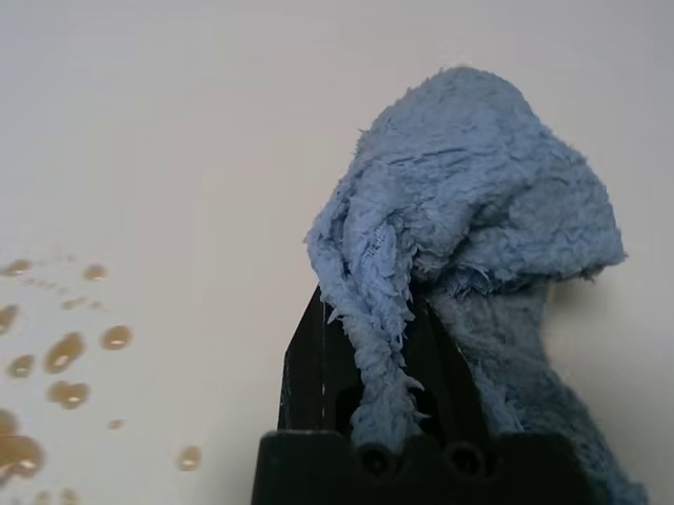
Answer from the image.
From the camera's point of view, is the blue terry rag near (474,179) more than 4 cm away? Yes.
How much is the distance from point (164,110) to the blue terry rag near (474,179)? Roughly is fine. Going straight from point (164,110) to the blue terry rag near (474,179) covers 15 cm.
Camera-to-point (603,48) range? Roughly is fine. Looking through the camera, point (603,48) is about 17 cm away.
Tell me whether point (146,319) is closer to the camera than point (643,329). No.
How far away from the viewer does point (264,207) sit? Roughly is fine. The distance between the camera and point (264,207) comes out to 15 cm.
How far is point (146,319) located from point (603,48)? Roughly is fine. The distance separating point (146,319) and point (603,48) is roughly 20 cm.
In terms of distance to the camera, which is greater: point (470,133) or point (164,110)? Of the pair point (470,133) and point (164,110), the one farther out is point (164,110).
